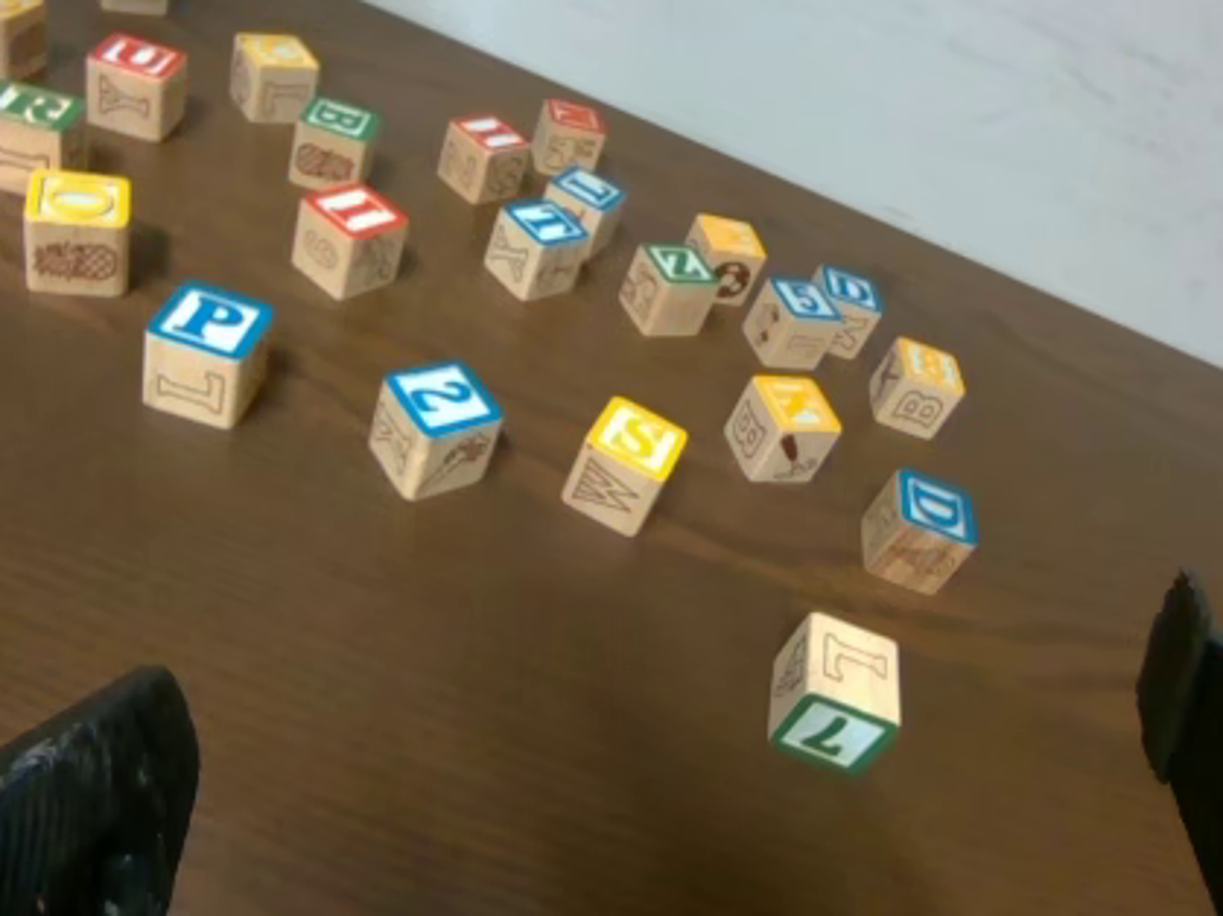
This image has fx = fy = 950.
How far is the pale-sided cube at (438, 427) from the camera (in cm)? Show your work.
Actual size ≈ 4.5 cm
Edges: (370, 446), (500, 410)
Apparent size = √((500 − 370)² + (446 − 410)²) = 135 px
Distance from the camera = focal length × actual size ÷ apparent size = 950 × 4.5 ÷ 135 = 31.7 cm
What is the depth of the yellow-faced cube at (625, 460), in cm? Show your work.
Actual size ≈ 4.1 cm
Edges: (595, 516), (652, 411)
Apparent size = √((652 − 595)² + (516 − 411)²) = 119 px
Distance from the camera = focal length × actual size ÷ apparent size = 950 × 4.1 ÷ 119 = 32.7 cm
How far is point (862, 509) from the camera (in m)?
0.388
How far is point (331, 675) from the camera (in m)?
0.255
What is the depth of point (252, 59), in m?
0.424
